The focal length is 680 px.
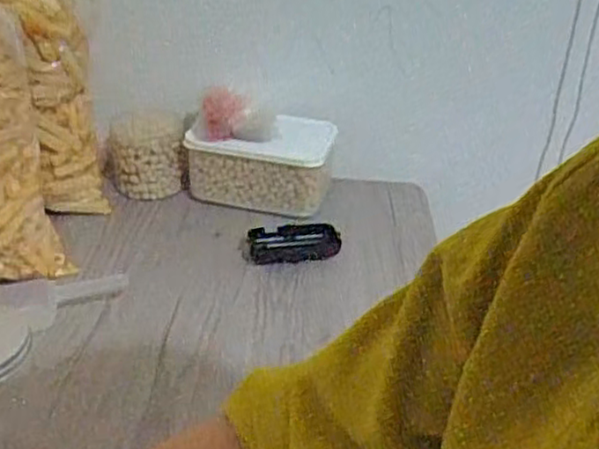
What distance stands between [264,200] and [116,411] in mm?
364

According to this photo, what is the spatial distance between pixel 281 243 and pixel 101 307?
0.230 meters

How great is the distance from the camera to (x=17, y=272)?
2.434 feet

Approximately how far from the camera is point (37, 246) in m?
0.747

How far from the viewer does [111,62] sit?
808 mm

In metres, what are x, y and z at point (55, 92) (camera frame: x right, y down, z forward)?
(-0.287, -0.155, 0.802)

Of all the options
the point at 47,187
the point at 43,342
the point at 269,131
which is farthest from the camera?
the point at 269,131

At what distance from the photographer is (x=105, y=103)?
85.2 centimetres

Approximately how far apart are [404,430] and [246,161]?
60.5 centimetres

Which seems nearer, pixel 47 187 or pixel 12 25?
pixel 12 25

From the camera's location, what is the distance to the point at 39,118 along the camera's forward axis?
79.3 centimetres

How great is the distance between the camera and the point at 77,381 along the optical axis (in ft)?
2.105

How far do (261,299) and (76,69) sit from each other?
0.347 m

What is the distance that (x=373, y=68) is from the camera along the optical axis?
2.978ft

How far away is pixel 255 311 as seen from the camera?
73.6 centimetres

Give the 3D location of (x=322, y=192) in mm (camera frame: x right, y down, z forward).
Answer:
(31, -42, 891)

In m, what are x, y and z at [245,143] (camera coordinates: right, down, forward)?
(-0.068, -0.103, 0.860)

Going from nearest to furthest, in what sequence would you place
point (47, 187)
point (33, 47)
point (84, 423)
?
point (84, 423) → point (33, 47) → point (47, 187)

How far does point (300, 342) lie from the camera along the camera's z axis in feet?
2.323

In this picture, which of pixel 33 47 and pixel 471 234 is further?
pixel 33 47

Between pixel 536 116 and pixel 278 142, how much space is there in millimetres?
395

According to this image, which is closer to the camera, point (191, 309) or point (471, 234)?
point (471, 234)
